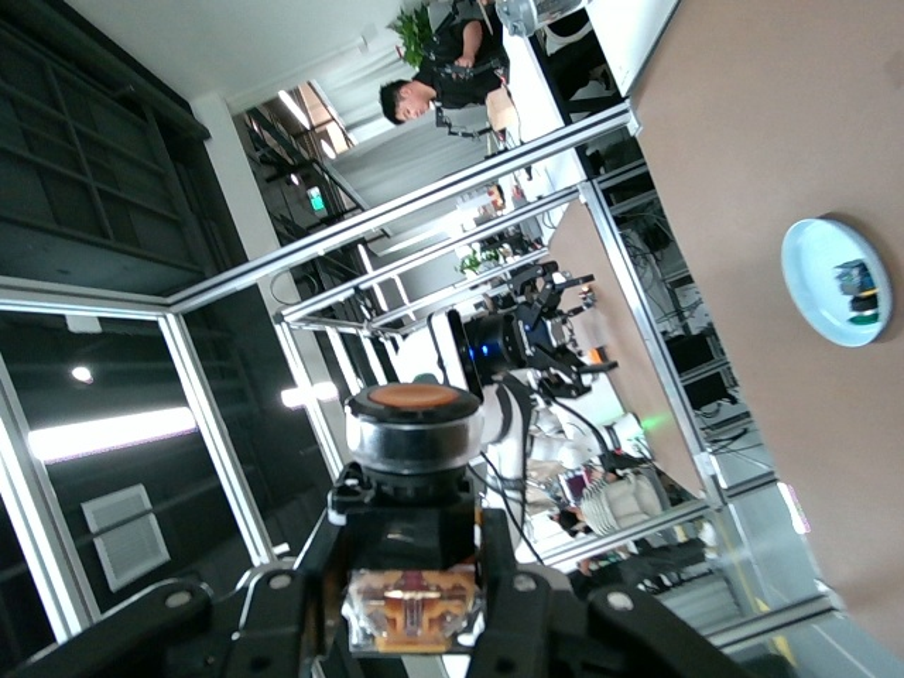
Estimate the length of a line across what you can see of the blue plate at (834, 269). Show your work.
True size ≈ 17.7 cm
Opposite edges: (808, 219), (865, 342)
Apparent size = √((865 − 808)² + (342 − 219)²) = 136 px
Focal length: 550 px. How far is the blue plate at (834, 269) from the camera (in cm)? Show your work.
Distance from the camera = focal length × true size ÷ apparent size = 550 × 17.7 ÷ 136 = 71.6 cm
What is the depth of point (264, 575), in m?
0.120
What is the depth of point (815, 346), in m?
0.847
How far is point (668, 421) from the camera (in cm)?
191.8
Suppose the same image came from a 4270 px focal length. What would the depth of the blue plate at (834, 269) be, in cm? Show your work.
Distance from the camera = focal length × true size ÷ apparent size = 4270 × 17.7 ÷ 136 = 555.7 cm
